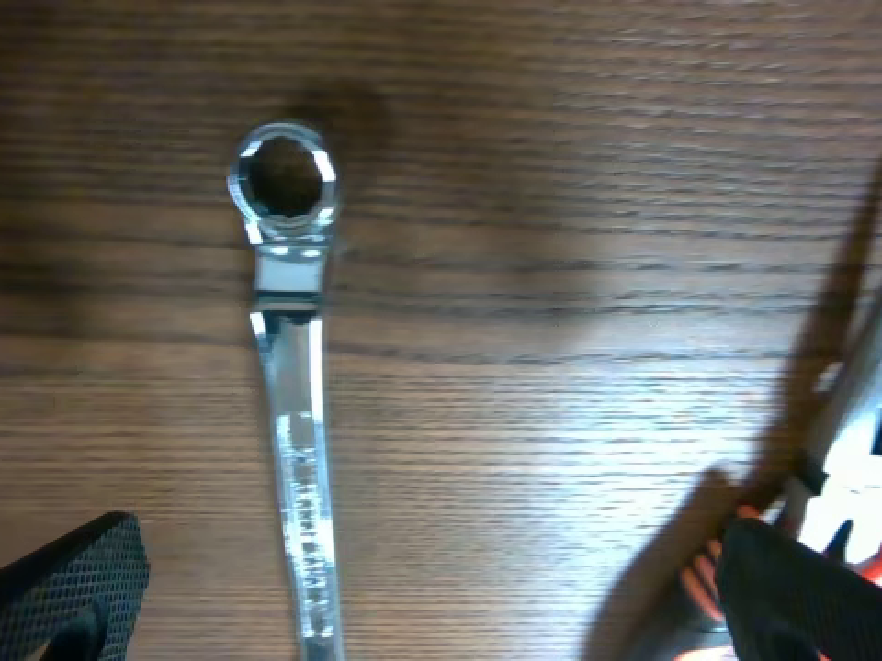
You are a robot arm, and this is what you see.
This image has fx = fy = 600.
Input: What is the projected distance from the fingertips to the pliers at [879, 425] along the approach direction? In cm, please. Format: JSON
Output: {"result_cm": 2.9}
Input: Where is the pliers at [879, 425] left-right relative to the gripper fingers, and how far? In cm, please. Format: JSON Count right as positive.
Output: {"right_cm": 9.0}
